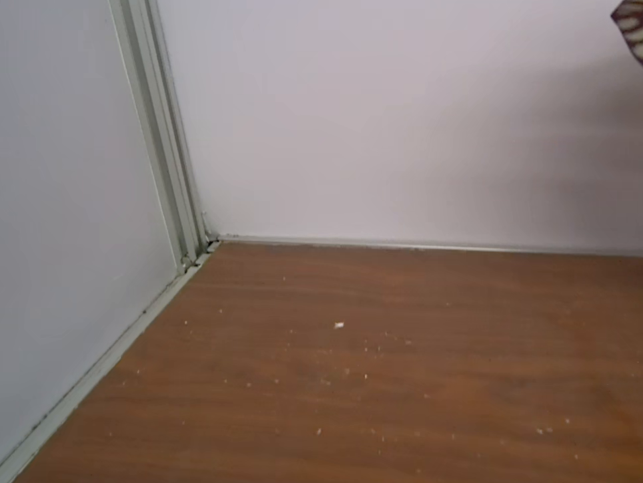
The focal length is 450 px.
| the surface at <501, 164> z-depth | 46 centimetres |
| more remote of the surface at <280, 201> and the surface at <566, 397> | the surface at <280, 201> |
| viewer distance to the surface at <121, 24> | 46 centimetres |
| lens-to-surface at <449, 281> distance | 41 centimetres |
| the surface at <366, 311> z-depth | 38 centimetres |
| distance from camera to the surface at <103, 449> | 28 centimetres |
